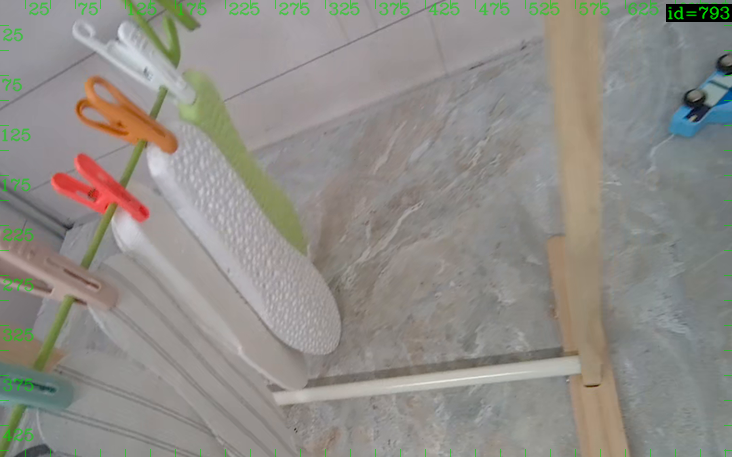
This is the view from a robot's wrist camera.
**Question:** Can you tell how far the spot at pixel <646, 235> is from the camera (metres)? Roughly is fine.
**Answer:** 0.40 m.

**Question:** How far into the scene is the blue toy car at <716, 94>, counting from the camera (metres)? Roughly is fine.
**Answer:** 0.42 m.

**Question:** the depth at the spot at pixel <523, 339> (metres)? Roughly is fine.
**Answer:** 0.39 m.

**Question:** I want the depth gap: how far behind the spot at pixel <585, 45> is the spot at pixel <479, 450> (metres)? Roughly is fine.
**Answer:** 0.22 m.

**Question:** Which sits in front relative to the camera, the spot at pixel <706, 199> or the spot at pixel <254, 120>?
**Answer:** The spot at pixel <706, 199>.

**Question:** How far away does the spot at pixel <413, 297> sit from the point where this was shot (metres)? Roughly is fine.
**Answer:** 0.46 m.

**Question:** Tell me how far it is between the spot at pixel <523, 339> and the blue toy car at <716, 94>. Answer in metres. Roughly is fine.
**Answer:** 0.25 m.

